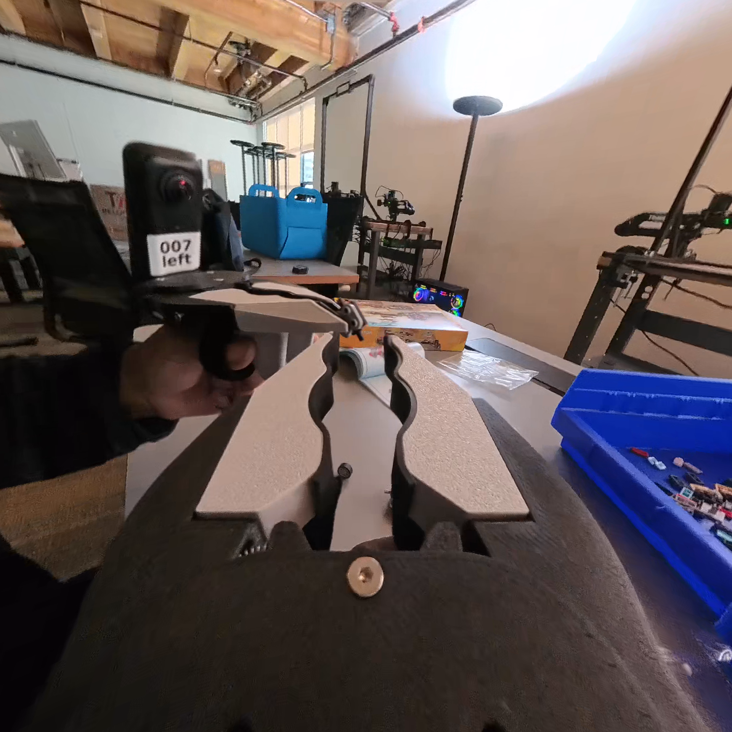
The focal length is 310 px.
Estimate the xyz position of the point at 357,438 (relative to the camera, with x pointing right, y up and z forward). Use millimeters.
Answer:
(-10, -84, 359)

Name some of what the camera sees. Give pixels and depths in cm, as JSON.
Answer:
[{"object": "beige wall", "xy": [574, 206], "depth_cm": 236.8}, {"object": "black floor lamp", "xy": [478, 105], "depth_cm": 246.4}, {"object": "wood floor", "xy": [55, 515], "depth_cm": 101.8}]

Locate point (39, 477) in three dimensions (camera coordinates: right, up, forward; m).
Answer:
(-0.263, -0.090, 0.247)

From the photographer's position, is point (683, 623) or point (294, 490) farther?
point (683, 623)

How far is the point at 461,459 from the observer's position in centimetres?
7.6

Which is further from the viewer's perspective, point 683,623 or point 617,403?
point 617,403

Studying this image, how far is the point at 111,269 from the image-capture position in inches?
47.20

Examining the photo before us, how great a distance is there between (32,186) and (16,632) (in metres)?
1.471

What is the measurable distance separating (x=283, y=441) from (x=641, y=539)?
359mm

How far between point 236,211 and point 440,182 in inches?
84.84

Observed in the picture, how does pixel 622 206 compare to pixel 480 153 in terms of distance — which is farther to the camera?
pixel 480 153

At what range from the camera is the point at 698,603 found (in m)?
0.229

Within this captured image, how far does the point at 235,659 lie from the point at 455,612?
3.2 cm

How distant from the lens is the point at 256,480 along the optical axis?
0.069m

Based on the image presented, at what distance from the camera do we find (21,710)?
0.582 feet

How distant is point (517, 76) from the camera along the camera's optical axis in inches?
99.53

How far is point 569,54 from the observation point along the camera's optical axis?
7.272 feet

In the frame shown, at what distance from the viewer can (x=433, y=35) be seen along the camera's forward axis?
3072 mm
